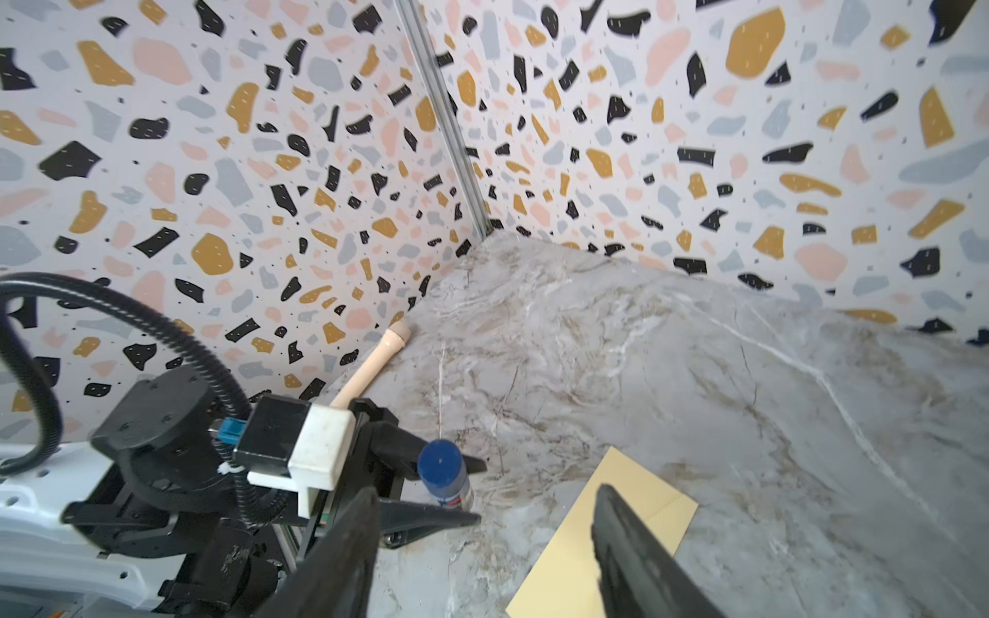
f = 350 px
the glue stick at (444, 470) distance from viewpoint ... 19.2 cm
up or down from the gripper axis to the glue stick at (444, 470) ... down
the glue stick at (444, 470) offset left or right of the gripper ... left by 2.2 cm
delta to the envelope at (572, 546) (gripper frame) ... right by 10.3 cm / down by 33.1 cm / forward by 18.1 cm
